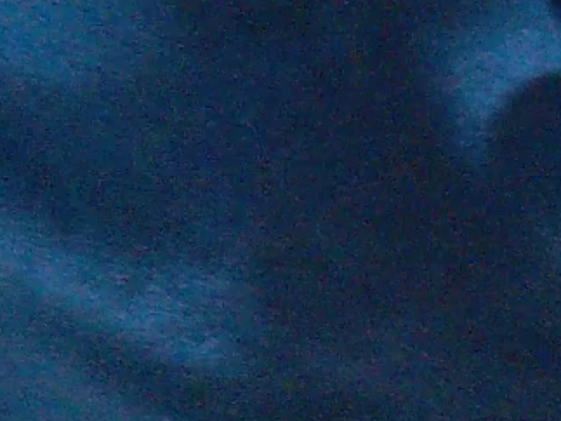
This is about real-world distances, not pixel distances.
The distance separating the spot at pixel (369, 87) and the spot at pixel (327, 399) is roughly 4.5 centimetres.
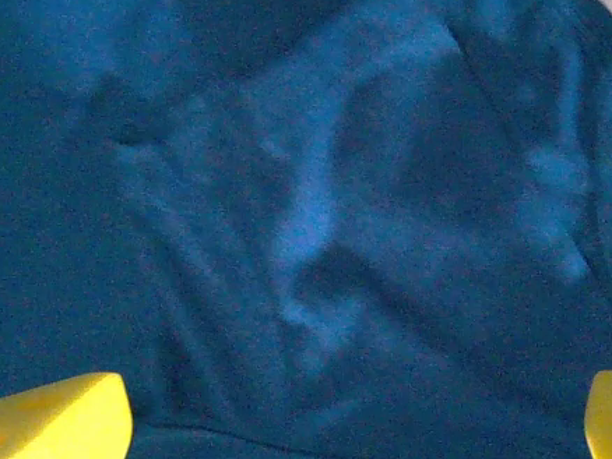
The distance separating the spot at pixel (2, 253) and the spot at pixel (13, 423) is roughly 22.6 centimetres.
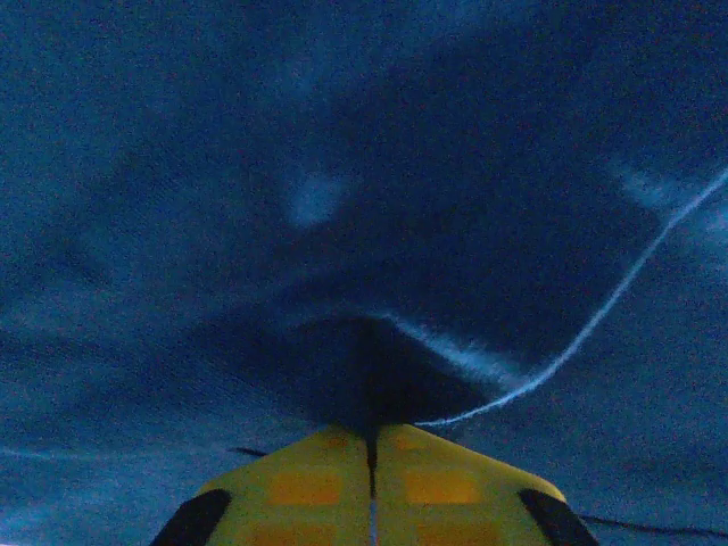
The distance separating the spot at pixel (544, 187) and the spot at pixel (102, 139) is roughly 7.6 centimetres.
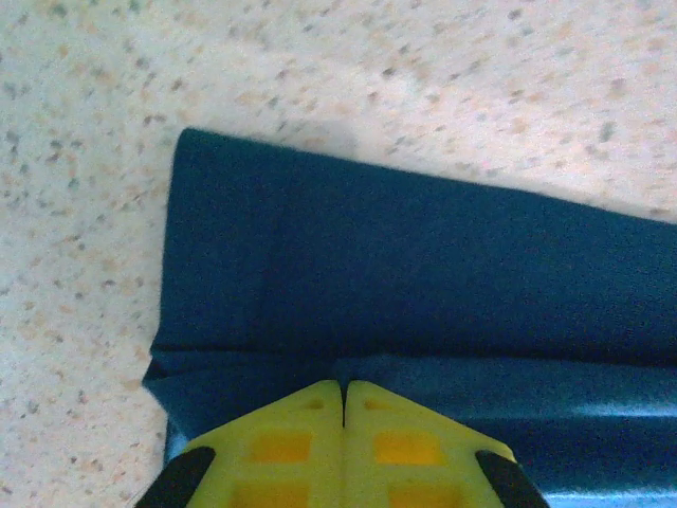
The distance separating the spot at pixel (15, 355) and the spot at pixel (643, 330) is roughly 18.4 centimetres.
